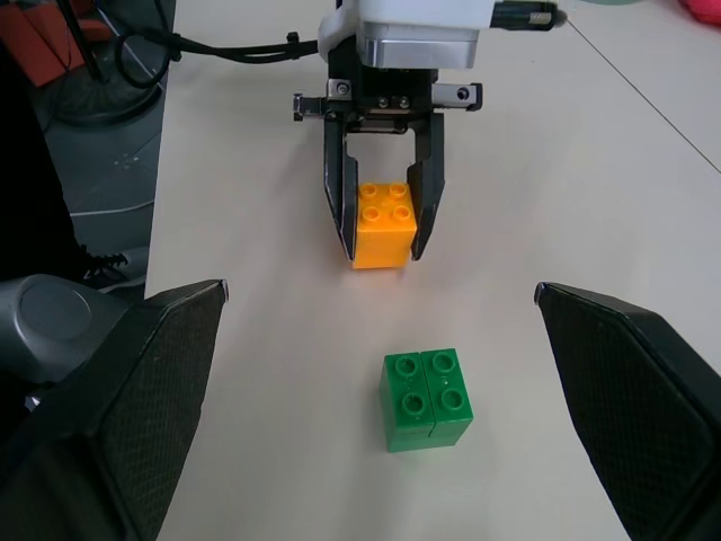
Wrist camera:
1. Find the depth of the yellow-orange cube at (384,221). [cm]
21.9 cm
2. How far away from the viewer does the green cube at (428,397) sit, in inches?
6.7 in
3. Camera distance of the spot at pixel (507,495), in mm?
181 mm
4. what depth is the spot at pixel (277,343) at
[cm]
22.2 cm
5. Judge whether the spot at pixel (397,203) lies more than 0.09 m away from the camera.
yes
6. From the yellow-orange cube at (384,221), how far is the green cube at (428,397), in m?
0.088 m
